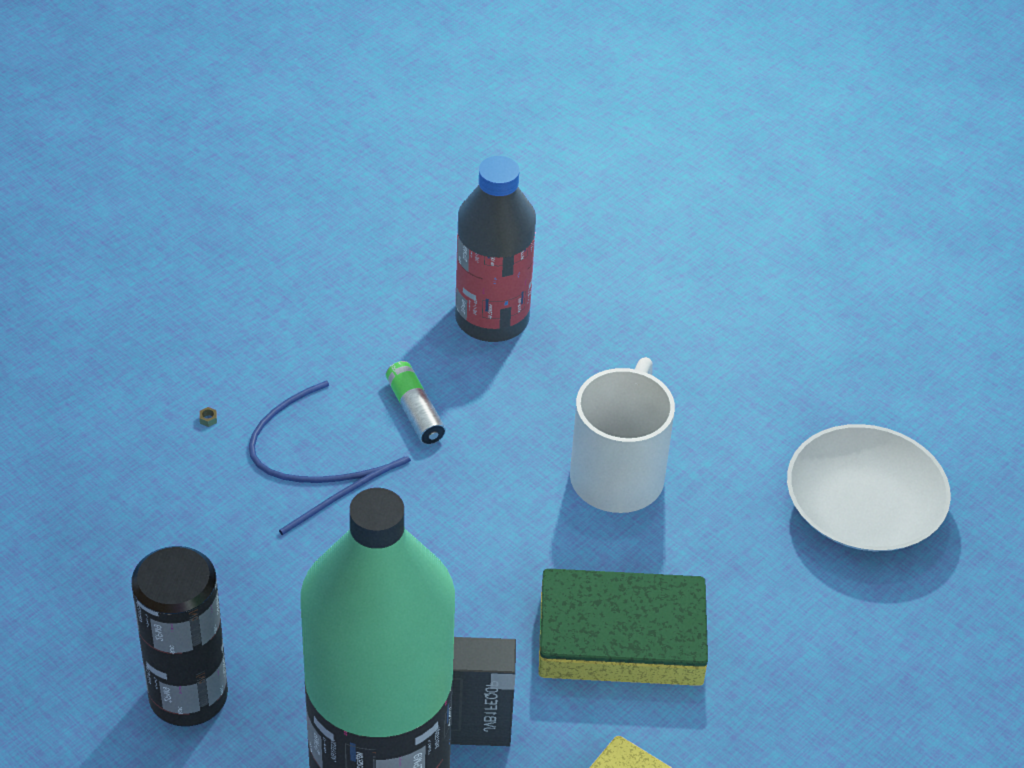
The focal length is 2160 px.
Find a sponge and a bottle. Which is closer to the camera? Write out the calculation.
Sponge: at (623, 627), depth ≈ 146.9 cm
Bottle: at (378, 645), depth ≈ 119.4 cm
Compare the depths: 119.4 < 146.9
Closer: bottle
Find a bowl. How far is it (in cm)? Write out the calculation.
Position in the image: (868, 487)
Edges: (788, 472), (949, 504)
Size in the image = √((949 − 788)² + (504 − 472)²) = 164 px
Physical size ≈ 11.8 cm
Distance = focal length × physical size ÷ size in the image = 2160 × 11.8 ÷ 164 = 155.4 cm
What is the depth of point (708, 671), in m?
1.483
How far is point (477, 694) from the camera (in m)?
1.391
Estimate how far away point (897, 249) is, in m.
1.775
